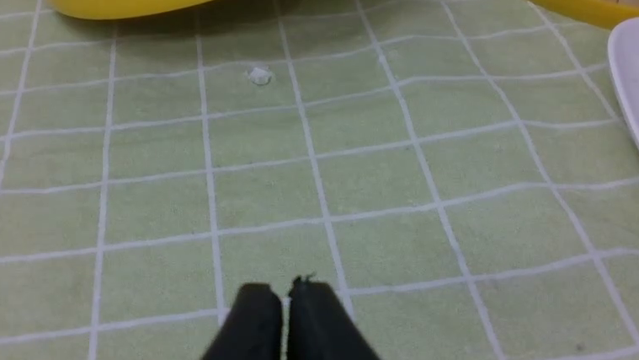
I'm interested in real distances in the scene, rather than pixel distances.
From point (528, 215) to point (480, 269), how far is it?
0.116 ft

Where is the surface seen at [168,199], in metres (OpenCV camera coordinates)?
(-0.066, 0.009, 0.331)

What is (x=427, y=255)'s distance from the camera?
0.306 metres

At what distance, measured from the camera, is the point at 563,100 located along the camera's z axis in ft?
1.224

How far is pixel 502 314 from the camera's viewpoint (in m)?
0.285

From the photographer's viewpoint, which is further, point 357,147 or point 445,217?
point 357,147

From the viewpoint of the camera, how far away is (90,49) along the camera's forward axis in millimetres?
415

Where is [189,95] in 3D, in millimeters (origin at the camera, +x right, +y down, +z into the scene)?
(-67, -43, 384)

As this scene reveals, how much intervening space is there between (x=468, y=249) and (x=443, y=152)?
0.185ft

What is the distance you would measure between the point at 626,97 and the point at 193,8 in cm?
24.2

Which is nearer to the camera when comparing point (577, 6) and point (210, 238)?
point (210, 238)

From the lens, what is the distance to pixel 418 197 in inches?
12.92

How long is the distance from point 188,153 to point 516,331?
16.4 cm

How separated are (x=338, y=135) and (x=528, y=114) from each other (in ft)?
0.293

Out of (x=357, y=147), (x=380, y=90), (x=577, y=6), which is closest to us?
(x=357, y=147)

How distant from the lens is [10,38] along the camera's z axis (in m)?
0.426

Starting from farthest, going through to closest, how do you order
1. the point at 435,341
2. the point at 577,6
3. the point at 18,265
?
the point at 577,6 > the point at 18,265 > the point at 435,341

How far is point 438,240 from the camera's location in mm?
311

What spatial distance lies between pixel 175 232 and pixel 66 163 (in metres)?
0.071

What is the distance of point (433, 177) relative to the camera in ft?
1.104

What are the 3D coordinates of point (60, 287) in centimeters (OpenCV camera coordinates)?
(-10.2, 4.2, 29.6)

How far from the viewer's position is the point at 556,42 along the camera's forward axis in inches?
16.05

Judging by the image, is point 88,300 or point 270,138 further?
point 270,138
